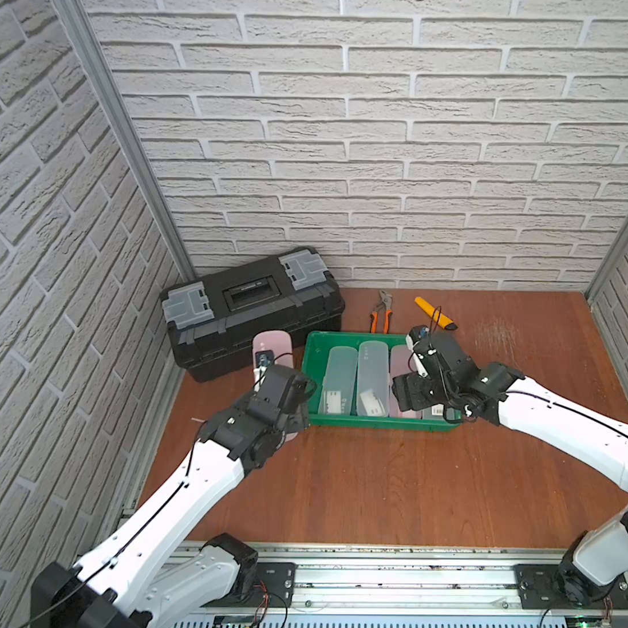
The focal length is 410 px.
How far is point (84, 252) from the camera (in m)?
0.781
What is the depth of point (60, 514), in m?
0.737
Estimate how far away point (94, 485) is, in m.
0.830
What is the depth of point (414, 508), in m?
0.850
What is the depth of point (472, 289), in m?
1.255
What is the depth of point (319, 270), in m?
1.030
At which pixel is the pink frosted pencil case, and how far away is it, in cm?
(280, 343), 83.0 cm
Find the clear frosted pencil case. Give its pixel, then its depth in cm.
(336, 398), 98.5 cm
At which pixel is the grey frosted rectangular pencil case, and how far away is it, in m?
(437, 410), 0.927 m
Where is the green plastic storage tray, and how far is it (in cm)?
(315, 344), 106.9 cm
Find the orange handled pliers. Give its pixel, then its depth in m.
(387, 299), 1.205 m
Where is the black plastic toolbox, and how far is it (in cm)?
(213, 322), 92.8 cm
